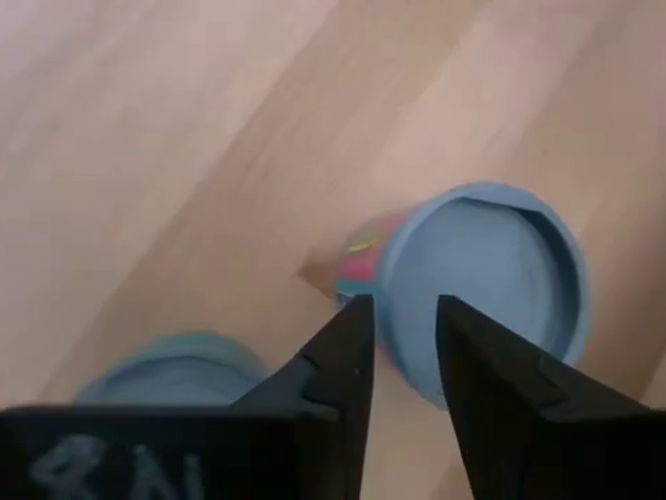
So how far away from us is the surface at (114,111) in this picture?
approximately 155 millimeters
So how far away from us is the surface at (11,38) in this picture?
approximately 149 millimeters
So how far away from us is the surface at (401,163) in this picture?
approximately 175 millimeters
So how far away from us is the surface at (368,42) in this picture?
approximately 174 millimeters
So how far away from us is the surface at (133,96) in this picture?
approximately 156 millimeters
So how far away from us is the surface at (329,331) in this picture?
approximately 86 millimeters
